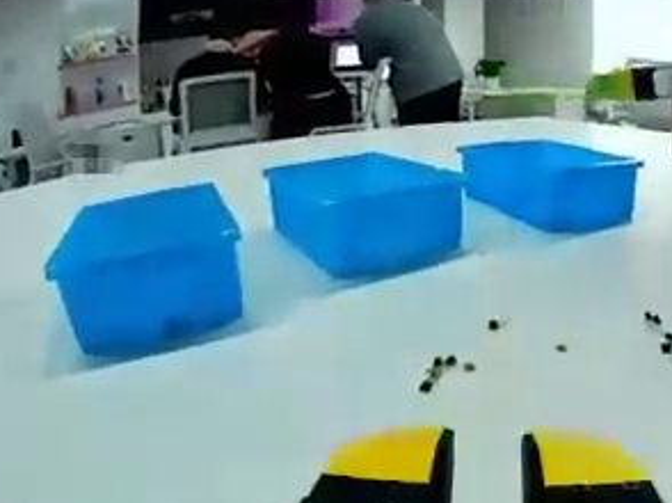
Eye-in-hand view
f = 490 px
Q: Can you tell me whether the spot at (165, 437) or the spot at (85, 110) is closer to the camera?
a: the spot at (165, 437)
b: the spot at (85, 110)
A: a
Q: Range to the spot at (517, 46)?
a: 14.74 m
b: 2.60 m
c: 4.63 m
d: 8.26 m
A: c
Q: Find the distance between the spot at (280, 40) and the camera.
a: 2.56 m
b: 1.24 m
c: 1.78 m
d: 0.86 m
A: a
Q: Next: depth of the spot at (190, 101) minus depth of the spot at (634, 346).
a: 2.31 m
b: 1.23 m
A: a
